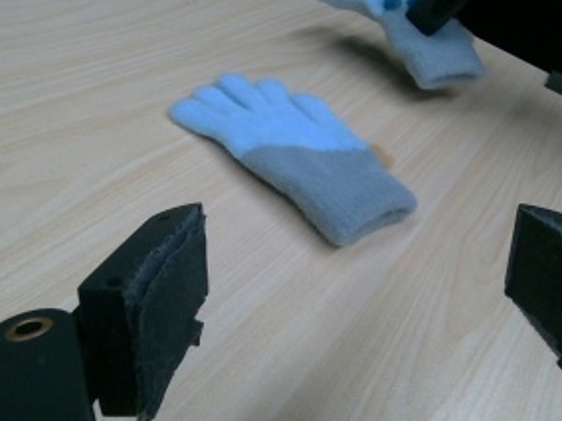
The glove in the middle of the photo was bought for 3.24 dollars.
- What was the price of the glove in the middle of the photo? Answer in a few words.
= 3.24 dollars
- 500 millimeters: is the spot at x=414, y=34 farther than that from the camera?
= No.
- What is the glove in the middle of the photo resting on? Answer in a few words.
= A light wood-grain surface
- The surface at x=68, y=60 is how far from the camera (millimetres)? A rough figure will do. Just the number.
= 252
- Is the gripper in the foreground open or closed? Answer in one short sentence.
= The gripper is open.
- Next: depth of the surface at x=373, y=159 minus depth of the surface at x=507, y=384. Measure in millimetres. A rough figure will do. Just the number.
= 64
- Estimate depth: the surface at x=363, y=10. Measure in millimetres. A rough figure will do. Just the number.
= 297
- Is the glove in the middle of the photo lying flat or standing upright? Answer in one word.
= Flat
